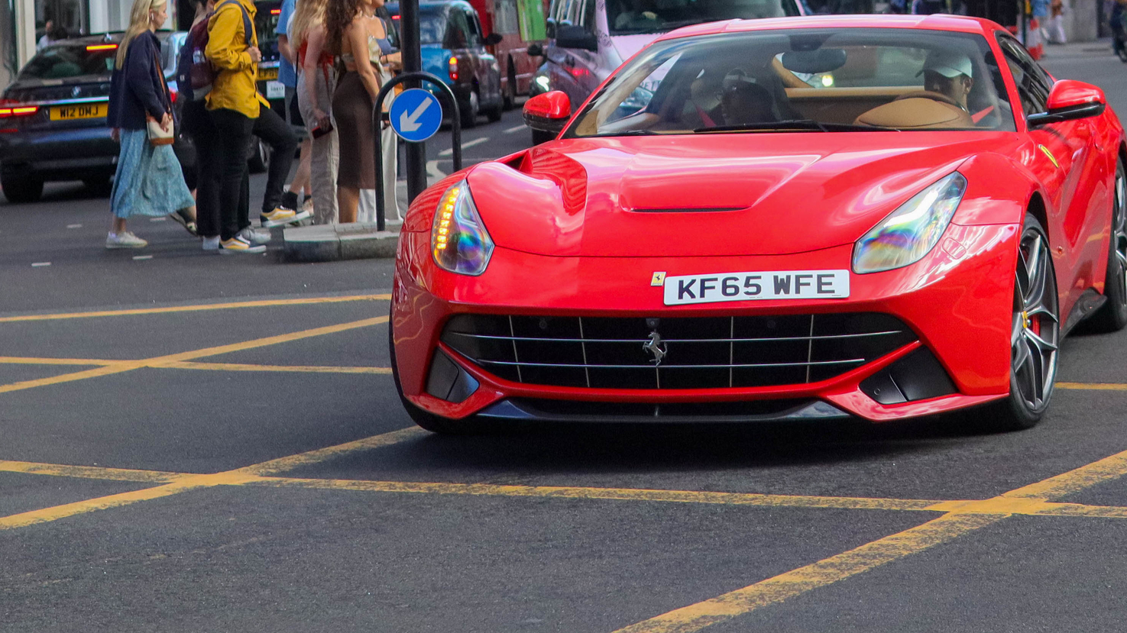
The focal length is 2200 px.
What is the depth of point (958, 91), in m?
7.62
